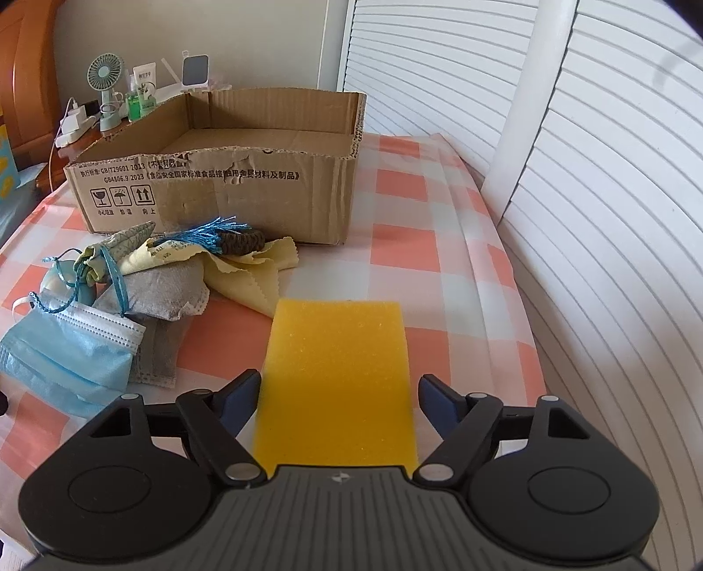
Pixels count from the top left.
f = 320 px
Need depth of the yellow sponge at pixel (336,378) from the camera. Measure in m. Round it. Depth: 0.13 m.
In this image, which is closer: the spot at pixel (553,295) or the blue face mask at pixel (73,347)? It looks like the blue face mask at pixel (73,347) is nearer.
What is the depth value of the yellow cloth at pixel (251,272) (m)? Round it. It's 0.21 m away.
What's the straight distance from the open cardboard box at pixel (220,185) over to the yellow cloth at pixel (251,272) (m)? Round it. 0.07 m
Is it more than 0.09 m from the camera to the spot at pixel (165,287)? yes
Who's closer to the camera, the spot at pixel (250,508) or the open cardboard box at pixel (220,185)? The spot at pixel (250,508) is the nearer one.
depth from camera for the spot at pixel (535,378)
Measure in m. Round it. It's about 0.19 m away.
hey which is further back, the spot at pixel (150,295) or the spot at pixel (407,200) Probably the spot at pixel (407,200).
